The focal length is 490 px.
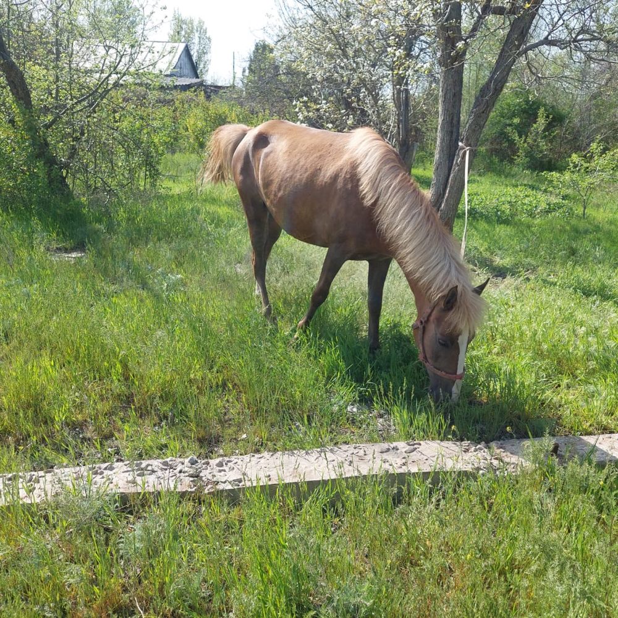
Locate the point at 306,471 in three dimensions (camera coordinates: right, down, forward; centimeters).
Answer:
(-1, 87, 265)

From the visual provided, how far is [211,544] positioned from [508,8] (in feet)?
21.0

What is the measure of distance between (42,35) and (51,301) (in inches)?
253

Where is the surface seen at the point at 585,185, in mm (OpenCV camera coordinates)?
(6294, -2806, 11195)

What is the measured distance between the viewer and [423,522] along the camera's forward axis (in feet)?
7.45

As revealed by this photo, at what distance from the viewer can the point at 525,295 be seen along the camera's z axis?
5.83 metres

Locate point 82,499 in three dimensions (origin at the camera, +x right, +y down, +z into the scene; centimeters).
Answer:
(-106, 89, 230)

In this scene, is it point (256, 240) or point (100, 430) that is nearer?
point (100, 430)

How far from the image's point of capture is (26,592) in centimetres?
194

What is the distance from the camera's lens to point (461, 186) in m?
6.64

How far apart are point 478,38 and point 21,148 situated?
21.8 ft

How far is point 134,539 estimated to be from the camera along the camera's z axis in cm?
211

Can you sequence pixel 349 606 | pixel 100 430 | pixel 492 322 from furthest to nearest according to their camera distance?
pixel 492 322 > pixel 100 430 > pixel 349 606

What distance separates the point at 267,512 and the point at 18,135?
24.6ft

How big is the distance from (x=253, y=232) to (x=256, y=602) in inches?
164

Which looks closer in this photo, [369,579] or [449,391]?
[369,579]

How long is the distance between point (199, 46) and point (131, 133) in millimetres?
75939

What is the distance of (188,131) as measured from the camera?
16031 millimetres

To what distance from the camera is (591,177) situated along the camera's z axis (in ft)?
36.5

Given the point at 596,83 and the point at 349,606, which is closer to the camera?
the point at 349,606

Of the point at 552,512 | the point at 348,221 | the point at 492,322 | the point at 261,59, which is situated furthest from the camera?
the point at 261,59

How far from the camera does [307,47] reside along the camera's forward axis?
9.82 meters

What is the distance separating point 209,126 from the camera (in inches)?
637
